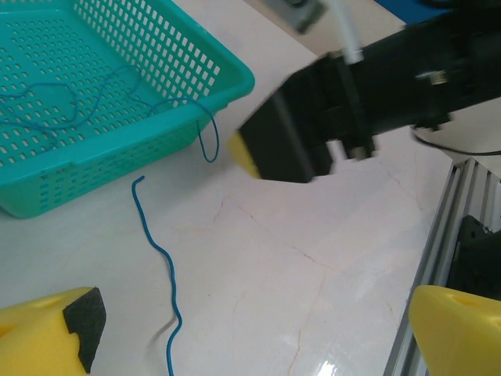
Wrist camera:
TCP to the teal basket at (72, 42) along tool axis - 14 in
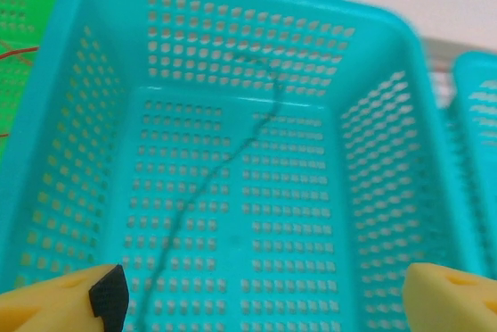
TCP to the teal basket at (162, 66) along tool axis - 9 in
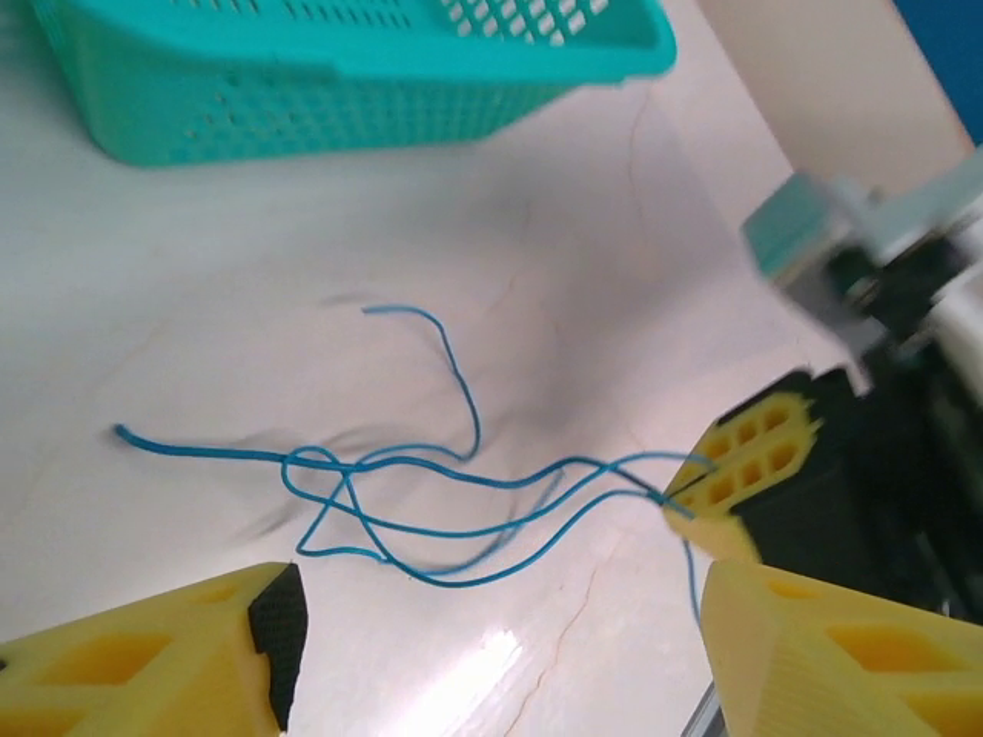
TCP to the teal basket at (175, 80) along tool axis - 4 in
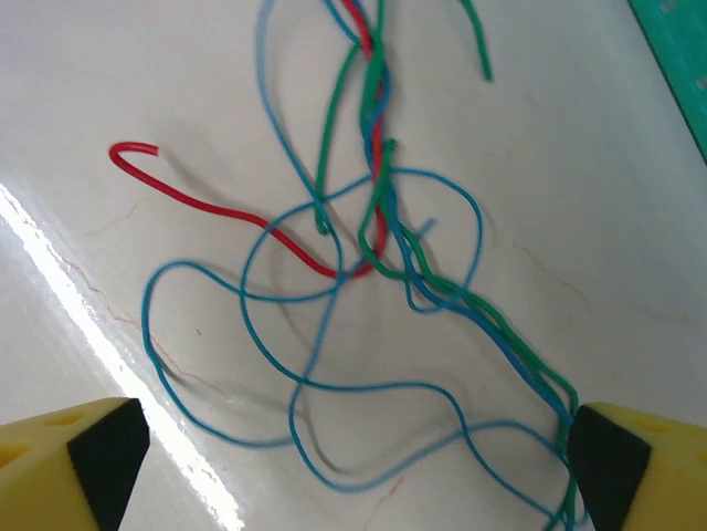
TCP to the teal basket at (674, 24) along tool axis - 5 in
